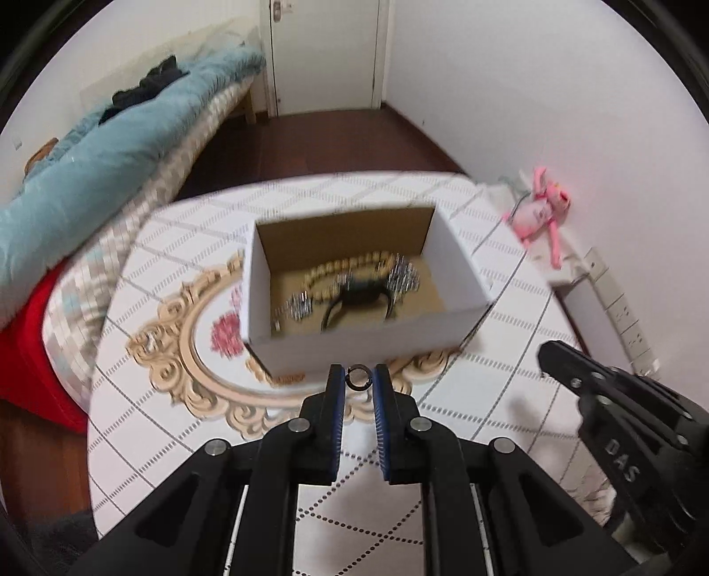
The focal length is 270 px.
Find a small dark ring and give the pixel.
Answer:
(358, 377)

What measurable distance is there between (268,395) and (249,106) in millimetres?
2100

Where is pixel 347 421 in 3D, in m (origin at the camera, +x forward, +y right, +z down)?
(0.196, -0.007, 0.093)

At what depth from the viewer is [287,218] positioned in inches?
8.76

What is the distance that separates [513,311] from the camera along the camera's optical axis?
259mm

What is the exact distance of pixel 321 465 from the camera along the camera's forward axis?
0.198 feet

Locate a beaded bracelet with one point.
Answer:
(341,268)

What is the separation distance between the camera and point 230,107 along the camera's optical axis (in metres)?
0.90

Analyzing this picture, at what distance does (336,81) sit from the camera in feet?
5.17

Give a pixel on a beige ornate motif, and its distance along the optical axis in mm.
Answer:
(186, 355), 216 mm

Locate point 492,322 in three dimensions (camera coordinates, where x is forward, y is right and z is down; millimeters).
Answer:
(250, 137, 22)

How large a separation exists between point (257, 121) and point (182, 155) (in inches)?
63.48

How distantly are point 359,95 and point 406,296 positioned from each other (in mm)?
2186

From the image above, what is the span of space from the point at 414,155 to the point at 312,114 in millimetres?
986

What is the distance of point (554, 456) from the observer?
17.0cm

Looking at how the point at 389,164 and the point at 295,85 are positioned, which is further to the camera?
the point at 295,85

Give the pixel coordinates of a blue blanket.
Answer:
(89,160)

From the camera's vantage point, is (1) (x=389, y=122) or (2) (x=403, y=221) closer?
(2) (x=403, y=221)

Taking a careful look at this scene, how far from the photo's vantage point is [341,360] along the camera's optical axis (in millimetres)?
206

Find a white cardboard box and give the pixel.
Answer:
(266,319)

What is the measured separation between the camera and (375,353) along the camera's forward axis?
0.21 metres

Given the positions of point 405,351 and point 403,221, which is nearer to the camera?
point 405,351
